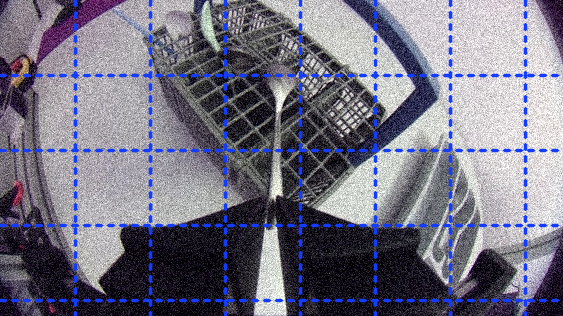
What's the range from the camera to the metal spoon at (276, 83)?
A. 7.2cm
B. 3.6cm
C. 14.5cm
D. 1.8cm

C

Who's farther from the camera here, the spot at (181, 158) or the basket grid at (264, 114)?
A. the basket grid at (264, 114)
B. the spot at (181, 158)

B

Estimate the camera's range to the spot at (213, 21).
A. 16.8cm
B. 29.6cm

A

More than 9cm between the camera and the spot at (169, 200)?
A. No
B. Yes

B

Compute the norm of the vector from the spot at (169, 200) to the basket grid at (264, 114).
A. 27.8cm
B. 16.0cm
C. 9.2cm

B

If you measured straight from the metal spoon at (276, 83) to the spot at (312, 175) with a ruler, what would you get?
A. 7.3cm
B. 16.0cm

A

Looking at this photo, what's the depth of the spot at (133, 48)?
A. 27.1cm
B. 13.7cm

A

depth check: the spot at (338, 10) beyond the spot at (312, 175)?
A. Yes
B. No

A

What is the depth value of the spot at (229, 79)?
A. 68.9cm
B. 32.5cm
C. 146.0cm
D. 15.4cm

D

